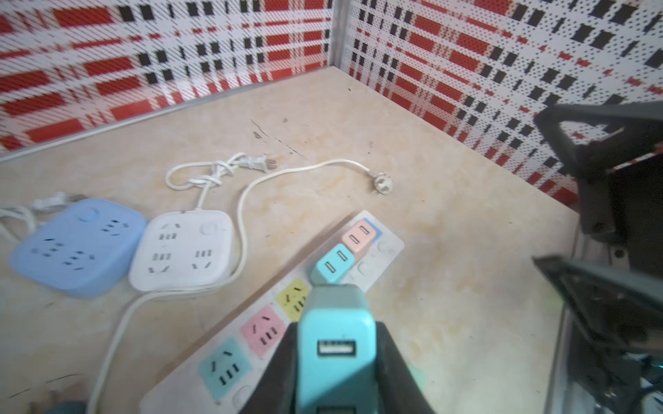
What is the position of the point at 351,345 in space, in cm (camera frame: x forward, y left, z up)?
(7.4, -0.5, -4.2)

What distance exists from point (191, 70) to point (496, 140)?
2.393ft

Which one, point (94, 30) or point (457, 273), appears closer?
point (457, 273)

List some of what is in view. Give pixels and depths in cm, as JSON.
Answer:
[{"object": "pink charger", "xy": [360, 235], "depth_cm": 26.4}, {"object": "teal charger", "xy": [333, 263], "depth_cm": 23.9}, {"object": "teal plug", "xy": [335, 344], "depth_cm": 7.4}]

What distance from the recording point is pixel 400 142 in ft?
1.722

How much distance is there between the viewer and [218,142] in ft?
1.416

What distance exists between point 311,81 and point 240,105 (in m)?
0.218

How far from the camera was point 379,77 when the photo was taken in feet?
2.320

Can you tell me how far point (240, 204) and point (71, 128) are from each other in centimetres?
37.7

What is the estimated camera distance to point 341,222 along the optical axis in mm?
366

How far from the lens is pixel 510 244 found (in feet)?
1.295

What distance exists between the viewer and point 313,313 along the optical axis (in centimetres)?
7.5

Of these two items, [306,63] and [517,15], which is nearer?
[517,15]

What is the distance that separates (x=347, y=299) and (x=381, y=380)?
0.025 metres

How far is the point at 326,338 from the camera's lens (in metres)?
0.073

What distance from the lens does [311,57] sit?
70.4 cm

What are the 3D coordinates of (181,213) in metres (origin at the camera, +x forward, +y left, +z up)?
(0.297, 0.198, -0.011)

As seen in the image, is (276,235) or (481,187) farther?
(481,187)
